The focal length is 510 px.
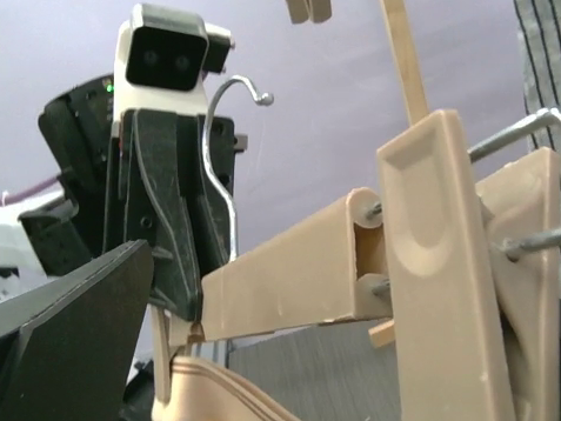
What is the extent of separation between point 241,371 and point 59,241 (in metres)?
0.421

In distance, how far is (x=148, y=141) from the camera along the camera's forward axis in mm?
264

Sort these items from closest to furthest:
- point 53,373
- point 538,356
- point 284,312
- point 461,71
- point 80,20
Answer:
1. point 538,356
2. point 53,373
3. point 284,312
4. point 80,20
5. point 461,71

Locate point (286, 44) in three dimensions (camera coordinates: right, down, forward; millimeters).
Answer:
(9, -236, 713)

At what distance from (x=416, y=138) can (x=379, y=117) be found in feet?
2.291

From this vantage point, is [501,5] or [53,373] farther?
[501,5]

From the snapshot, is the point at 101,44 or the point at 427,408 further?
the point at 101,44

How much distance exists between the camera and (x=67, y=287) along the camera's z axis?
0.106m

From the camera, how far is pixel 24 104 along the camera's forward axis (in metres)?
0.715

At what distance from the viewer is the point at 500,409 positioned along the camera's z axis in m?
0.069

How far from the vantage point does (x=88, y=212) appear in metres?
0.381

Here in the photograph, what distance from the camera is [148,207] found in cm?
26.3

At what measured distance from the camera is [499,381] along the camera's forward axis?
0.231ft

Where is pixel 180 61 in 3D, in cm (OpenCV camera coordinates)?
(-5.6, -8.5, 28.7)

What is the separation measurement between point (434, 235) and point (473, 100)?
74.9cm

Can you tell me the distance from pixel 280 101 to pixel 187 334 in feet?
1.848

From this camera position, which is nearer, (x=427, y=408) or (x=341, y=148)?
(x=427, y=408)

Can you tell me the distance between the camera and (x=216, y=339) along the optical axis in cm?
19.3

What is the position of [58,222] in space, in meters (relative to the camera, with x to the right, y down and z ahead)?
(-0.165, 0.009, 0.383)

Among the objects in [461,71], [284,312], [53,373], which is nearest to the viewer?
[53,373]

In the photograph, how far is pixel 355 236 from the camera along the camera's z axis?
0.353 ft

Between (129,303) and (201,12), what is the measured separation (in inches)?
25.15

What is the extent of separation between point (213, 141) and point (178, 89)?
0.044 m
